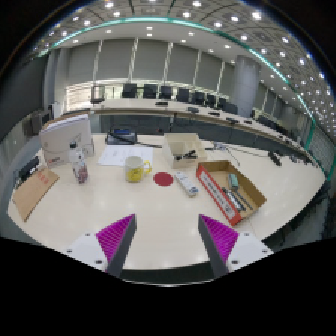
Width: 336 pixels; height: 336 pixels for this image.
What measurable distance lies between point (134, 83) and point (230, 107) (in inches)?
142.00

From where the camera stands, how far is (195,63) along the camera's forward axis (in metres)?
4.212

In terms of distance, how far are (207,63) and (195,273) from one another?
6.784 metres

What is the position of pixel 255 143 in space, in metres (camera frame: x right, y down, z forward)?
(2.129, -0.589, 2.654)

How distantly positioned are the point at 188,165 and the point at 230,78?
6.853 metres

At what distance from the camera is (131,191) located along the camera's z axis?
51.3 centimetres

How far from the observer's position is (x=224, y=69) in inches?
179.40

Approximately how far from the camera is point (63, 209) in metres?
0.362

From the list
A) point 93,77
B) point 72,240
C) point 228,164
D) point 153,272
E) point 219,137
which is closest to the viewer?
point 72,240

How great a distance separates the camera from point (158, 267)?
11.46 inches

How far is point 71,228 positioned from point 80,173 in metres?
0.229

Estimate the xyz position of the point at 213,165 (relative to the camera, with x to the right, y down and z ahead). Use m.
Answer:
(0.242, -0.008, 0.679)

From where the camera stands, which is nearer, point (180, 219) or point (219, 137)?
point (180, 219)

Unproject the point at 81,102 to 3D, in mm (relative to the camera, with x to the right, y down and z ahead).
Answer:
(-3495, -2591, 3880)

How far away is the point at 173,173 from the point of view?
0.648 m

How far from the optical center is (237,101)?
361.1cm

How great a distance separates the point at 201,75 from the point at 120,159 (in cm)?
595.3

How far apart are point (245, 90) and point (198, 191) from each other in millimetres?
4526

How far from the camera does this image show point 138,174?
531mm

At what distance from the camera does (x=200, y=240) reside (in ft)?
1.248

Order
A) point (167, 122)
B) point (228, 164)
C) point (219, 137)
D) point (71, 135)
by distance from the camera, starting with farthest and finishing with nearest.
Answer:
point (219, 137) > point (167, 122) > point (228, 164) > point (71, 135)

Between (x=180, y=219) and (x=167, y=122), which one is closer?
(x=180, y=219)

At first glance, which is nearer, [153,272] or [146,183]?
[146,183]
